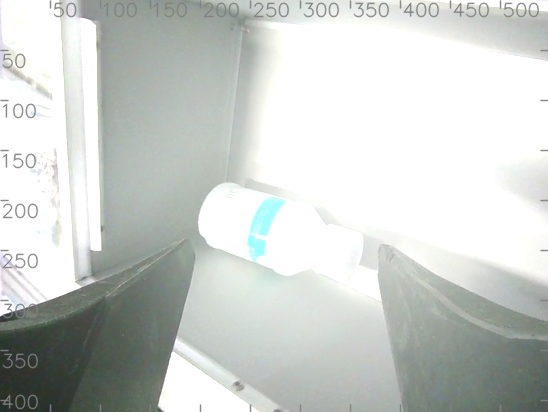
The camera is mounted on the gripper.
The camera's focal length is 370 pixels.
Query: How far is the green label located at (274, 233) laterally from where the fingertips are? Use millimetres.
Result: left by 7mm
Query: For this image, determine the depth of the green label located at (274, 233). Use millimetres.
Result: 208mm
